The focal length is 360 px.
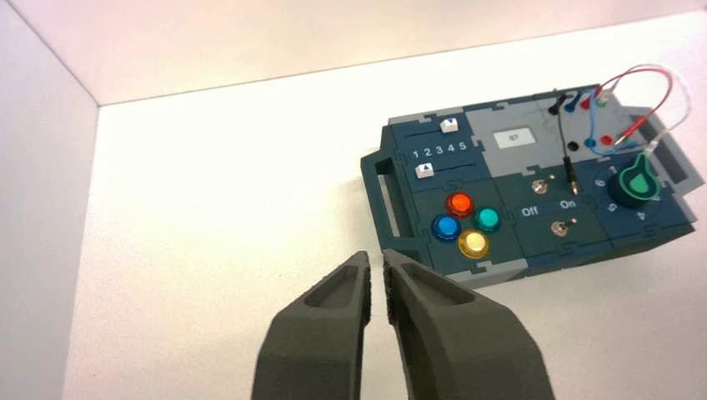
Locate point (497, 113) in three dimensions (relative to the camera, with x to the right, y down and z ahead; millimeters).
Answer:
(189, -115, 468)

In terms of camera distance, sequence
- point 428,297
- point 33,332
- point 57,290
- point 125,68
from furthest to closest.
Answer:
point 125,68 → point 57,290 → point 33,332 → point 428,297

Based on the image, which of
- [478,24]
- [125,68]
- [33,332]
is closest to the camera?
[33,332]

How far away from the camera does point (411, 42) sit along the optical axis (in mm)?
599

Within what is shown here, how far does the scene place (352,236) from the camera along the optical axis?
1.609ft

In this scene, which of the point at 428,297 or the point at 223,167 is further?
the point at 223,167

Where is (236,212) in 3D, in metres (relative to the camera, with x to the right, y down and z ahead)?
(-0.161, 0.015, 0.504)

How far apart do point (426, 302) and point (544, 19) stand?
69.5 cm

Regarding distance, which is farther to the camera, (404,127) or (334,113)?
(334,113)

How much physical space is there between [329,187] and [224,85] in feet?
0.86

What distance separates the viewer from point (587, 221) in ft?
1.33

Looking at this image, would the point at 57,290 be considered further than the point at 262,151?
No

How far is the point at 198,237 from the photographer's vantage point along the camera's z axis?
0.49 m

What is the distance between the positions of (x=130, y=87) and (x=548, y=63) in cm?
69.0

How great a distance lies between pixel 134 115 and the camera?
57.4 cm

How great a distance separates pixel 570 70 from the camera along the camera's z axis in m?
0.61

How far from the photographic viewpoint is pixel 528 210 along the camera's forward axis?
0.41 meters

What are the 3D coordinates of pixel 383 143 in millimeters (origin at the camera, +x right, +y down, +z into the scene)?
(43, -78, 485)

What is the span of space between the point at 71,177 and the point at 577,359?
0.69 metres

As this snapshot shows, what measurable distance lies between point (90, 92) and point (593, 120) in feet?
2.38

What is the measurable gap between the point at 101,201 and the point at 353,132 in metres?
0.38

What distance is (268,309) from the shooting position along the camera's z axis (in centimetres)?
45.0

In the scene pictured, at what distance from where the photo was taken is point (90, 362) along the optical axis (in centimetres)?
42.3
